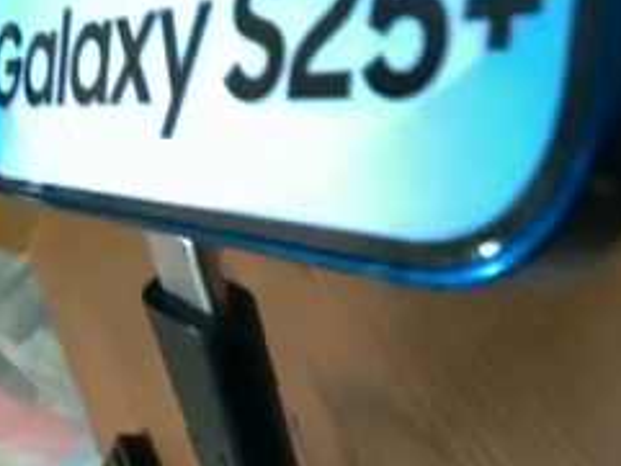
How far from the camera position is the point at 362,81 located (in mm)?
49

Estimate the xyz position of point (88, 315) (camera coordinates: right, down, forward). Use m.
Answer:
(-0.196, 0.073, 0.724)

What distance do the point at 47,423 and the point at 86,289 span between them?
0.405m

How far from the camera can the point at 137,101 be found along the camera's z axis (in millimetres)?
67

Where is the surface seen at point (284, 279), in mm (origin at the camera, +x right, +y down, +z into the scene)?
(-16, 28, 509)

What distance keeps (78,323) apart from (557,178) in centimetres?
73.4

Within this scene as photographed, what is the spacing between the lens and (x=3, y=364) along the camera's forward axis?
0.982m

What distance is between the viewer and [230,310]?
85 millimetres

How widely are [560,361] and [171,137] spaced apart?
314mm

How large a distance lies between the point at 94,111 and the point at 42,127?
11 mm

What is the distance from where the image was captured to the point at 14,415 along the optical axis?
103.4cm

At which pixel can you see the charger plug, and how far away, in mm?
(212, 382), 85 mm

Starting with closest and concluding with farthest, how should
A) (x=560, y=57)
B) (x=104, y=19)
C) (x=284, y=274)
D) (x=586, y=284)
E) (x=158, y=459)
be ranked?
(x=560, y=57) → (x=104, y=19) → (x=586, y=284) → (x=284, y=274) → (x=158, y=459)

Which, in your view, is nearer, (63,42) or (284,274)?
(63,42)

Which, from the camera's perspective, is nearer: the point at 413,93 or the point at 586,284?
the point at 413,93

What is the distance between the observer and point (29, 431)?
3.472 feet

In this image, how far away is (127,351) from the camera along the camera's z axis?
654 mm

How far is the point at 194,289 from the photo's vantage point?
8.5 centimetres
